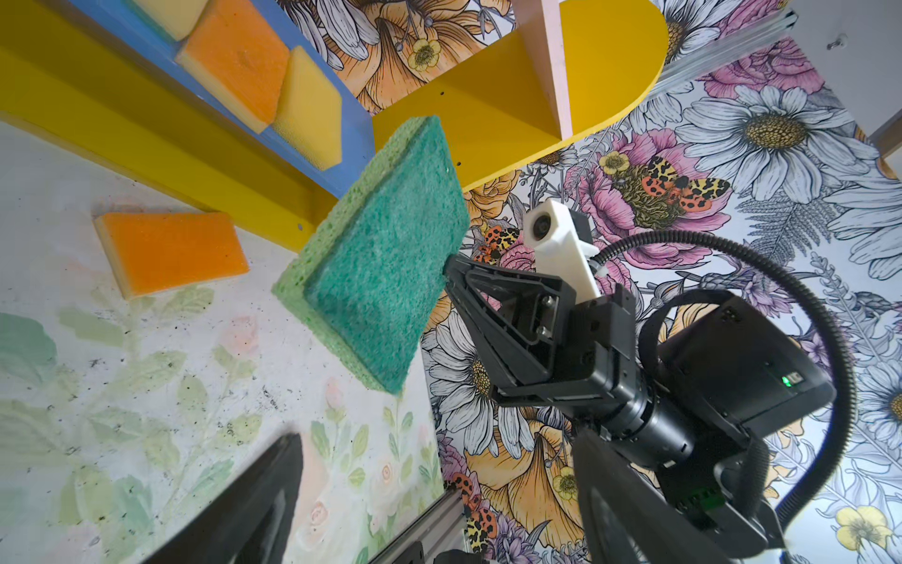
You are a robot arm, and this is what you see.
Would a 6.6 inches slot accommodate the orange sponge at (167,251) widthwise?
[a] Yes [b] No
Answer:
[a] Yes
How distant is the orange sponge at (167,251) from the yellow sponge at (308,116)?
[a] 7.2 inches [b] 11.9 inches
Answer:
[a] 7.2 inches
